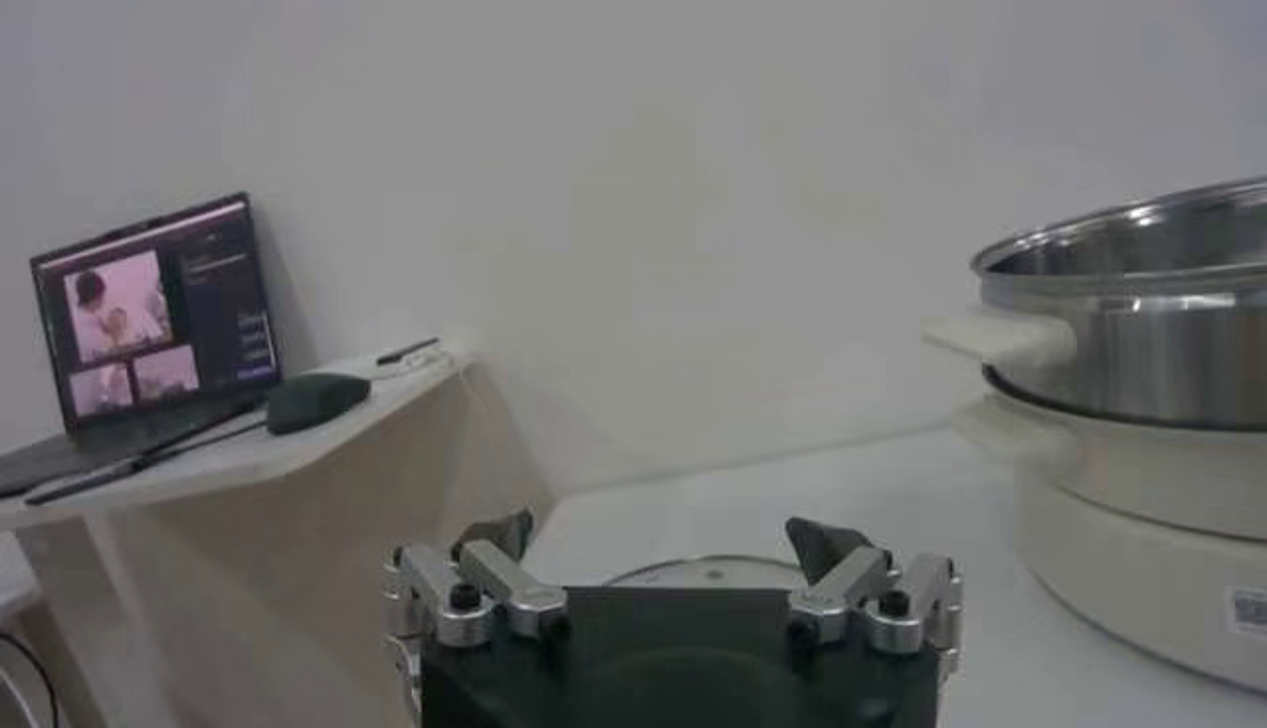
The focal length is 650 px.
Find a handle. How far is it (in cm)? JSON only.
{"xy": [1000, 337], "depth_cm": 34.8}
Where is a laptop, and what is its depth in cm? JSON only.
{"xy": [155, 319], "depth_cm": 85.4}
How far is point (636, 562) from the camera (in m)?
0.628
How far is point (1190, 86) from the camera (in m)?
0.607
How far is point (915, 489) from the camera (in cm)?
61.4
